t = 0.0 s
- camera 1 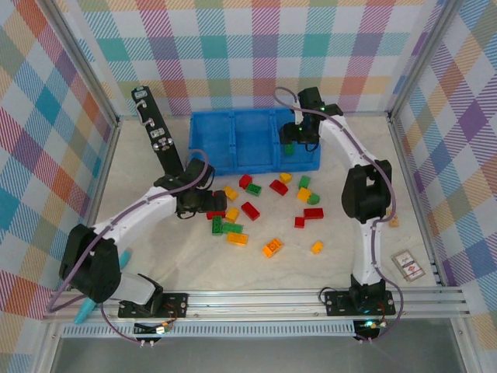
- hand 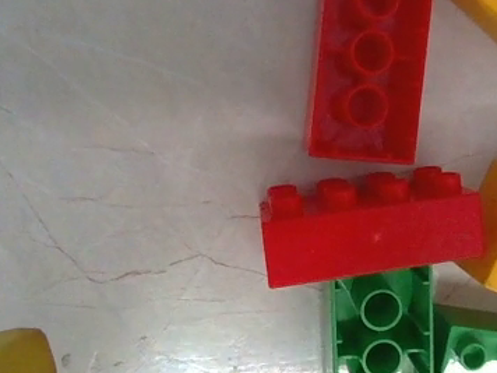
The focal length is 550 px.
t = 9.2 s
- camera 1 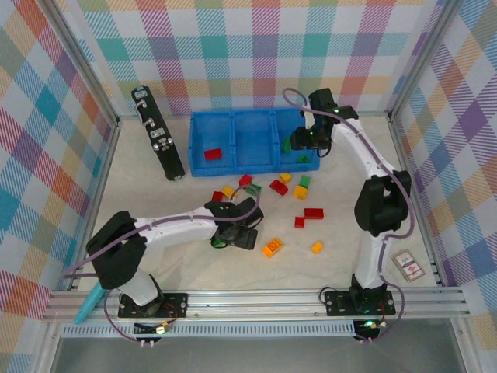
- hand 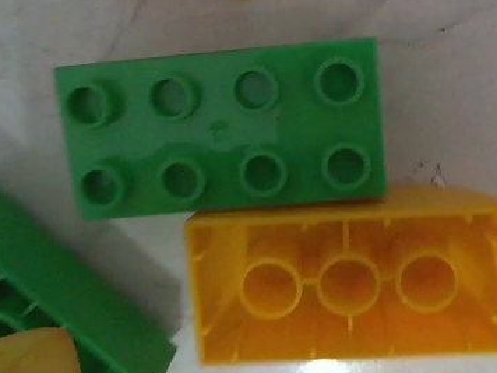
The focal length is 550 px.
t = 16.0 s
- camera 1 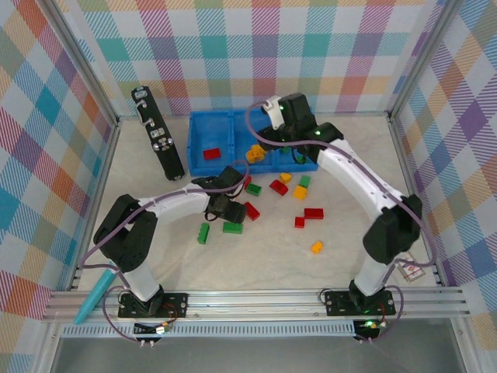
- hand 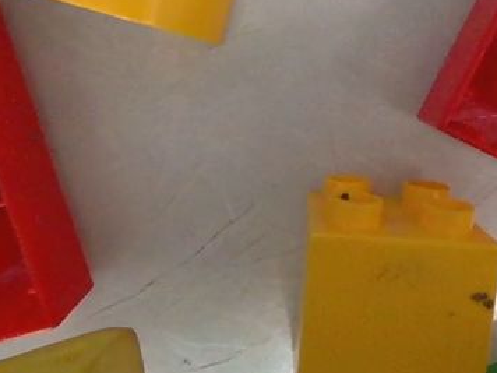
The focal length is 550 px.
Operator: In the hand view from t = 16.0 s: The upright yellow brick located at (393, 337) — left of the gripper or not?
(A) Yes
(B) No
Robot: B
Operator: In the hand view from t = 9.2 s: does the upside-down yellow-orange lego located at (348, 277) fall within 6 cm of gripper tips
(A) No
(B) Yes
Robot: B
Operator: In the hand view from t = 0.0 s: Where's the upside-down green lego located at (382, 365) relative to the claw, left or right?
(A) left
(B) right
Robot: B
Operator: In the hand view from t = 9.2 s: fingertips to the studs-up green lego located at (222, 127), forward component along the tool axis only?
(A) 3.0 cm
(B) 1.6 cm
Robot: A
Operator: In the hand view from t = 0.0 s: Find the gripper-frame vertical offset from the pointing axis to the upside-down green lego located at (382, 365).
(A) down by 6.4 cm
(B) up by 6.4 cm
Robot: A
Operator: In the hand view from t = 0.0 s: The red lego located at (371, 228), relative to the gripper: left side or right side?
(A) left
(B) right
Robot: B
